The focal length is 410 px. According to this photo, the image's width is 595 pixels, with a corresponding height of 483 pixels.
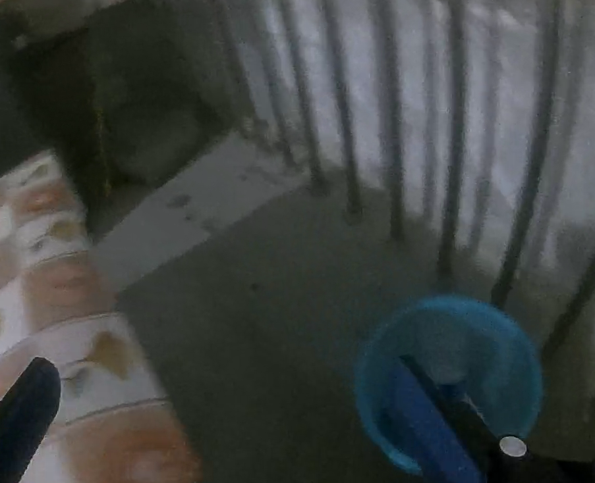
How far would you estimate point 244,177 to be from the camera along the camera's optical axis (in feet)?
4.07

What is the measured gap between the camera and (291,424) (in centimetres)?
67.0

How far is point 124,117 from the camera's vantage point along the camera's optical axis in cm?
145.8

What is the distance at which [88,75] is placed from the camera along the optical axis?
1292mm

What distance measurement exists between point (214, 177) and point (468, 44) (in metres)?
0.91

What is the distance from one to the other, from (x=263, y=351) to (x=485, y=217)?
0.52 m

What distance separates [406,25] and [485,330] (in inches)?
21.09

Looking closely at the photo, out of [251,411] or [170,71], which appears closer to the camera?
[251,411]

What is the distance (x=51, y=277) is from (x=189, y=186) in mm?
955

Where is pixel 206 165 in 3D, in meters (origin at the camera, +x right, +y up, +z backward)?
(-0.305, 0.261, -1.342)

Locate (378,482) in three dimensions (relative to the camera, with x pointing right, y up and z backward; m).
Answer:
(0.149, -0.389, -0.575)

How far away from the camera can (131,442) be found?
21.2cm

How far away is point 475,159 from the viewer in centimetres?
70.8

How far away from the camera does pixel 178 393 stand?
2.408ft

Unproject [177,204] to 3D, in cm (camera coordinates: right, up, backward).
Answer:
(-36.4, 11.4, -119.8)

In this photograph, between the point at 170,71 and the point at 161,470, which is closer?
the point at 161,470

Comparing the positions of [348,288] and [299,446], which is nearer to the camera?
[299,446]

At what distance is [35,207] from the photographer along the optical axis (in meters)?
0.44

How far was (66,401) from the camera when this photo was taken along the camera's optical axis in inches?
9.11

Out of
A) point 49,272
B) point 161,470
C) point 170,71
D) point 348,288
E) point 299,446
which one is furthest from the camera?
point 170,71

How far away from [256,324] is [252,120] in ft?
2.29

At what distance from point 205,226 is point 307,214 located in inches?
11.16

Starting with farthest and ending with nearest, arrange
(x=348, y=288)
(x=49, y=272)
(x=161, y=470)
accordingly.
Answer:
(x=348, y=288)
(x=49, y=272)
(x=161, y=470)
